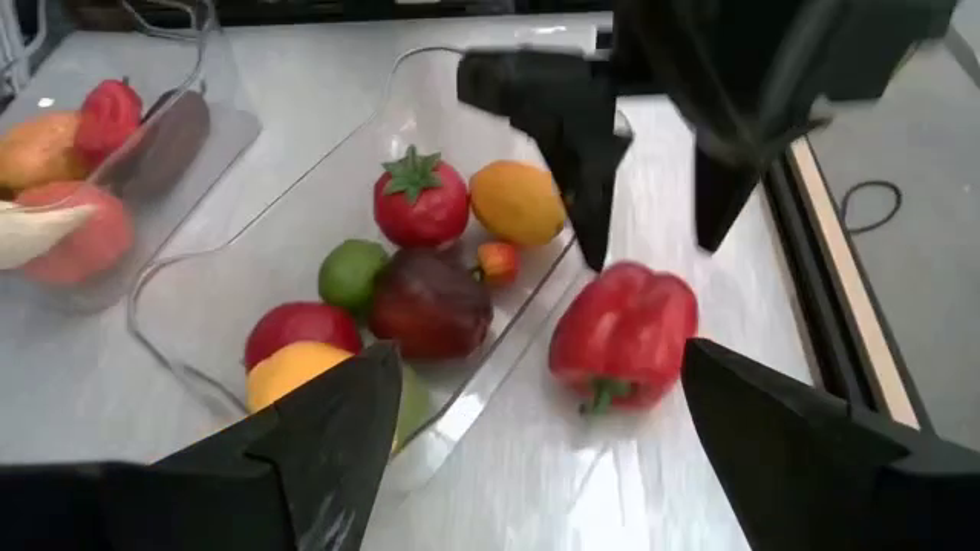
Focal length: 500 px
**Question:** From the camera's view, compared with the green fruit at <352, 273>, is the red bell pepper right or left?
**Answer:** Right

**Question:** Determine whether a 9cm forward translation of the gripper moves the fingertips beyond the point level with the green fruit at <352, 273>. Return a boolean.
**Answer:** False

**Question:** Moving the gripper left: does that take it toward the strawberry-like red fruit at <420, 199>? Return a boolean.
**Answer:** True

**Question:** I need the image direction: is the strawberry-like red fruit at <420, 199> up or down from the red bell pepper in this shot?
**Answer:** Up

